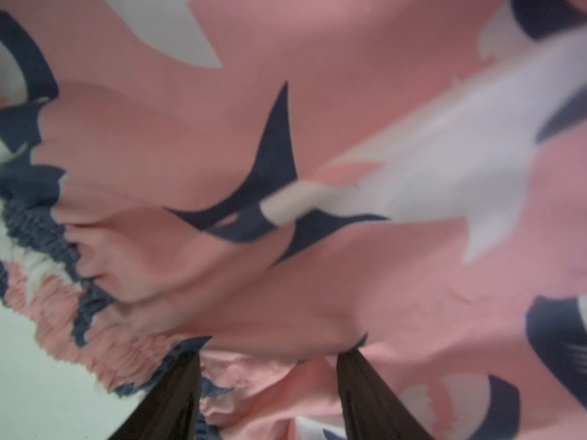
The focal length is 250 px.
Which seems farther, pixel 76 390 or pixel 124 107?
pixel 76 390

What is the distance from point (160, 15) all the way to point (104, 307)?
0.092m

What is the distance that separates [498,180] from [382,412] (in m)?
0.071

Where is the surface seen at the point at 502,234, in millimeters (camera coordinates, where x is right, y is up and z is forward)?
(69, -4, 89)

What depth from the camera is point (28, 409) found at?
0.393 ft

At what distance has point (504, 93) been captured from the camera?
0.073 metres

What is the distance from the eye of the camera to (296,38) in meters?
0.071

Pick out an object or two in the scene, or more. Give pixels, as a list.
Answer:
- bunched waistband (38, 236)

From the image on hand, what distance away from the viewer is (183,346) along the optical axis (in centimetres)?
9.0

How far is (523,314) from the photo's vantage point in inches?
3.90

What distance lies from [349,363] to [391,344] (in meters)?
0.025

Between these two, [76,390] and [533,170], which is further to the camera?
[76,390]

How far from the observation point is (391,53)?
7.3cm

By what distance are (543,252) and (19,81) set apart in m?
0.178

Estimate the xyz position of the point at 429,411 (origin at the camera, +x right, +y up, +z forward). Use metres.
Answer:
(0.055, -0.074, 0.107)

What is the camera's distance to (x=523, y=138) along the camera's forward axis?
7.7 centimetres

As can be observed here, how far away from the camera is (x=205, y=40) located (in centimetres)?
7.1
